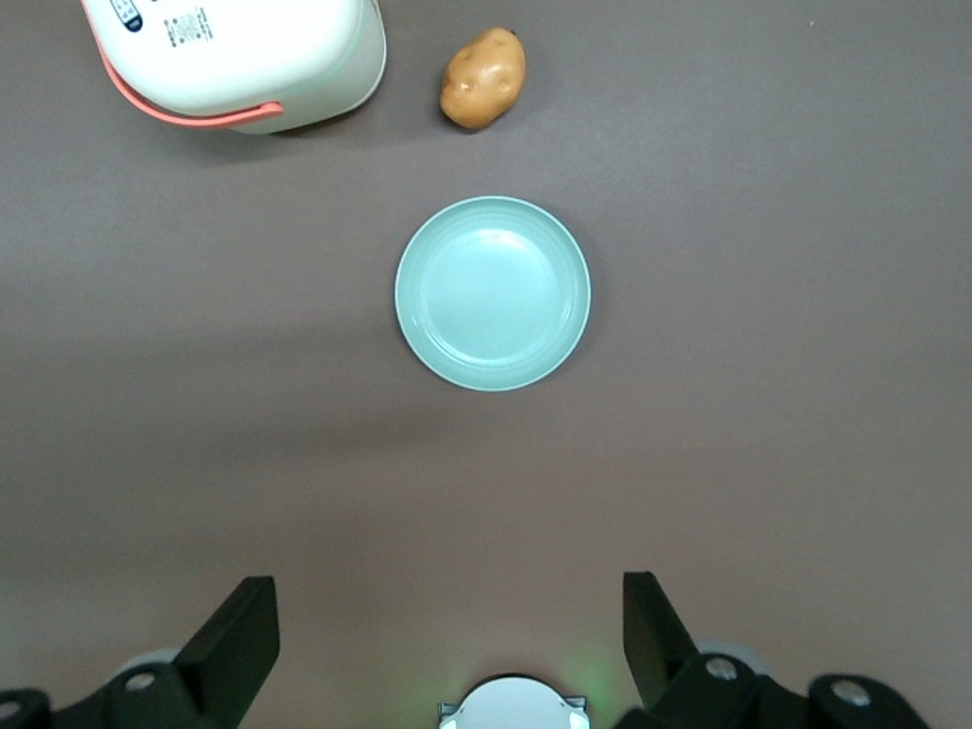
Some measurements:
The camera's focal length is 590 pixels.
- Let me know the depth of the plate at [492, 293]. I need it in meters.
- 0.618 meters.
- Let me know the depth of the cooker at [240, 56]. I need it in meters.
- 0.406 meters.
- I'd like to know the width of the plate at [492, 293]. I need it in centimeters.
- About 20.3 centimeters across.
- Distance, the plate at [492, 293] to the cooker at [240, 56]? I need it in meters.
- approx 0.310 meters
